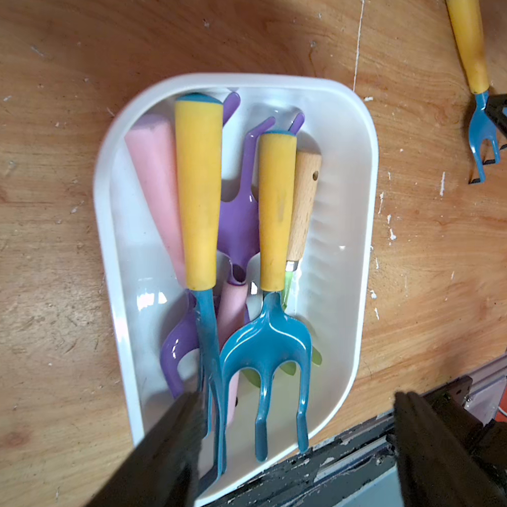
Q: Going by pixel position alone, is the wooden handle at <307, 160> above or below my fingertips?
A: above
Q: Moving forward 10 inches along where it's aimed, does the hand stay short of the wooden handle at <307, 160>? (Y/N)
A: N
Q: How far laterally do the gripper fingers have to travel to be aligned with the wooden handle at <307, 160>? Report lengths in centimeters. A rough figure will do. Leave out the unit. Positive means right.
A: +1
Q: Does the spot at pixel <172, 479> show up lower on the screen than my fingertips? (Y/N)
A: Y
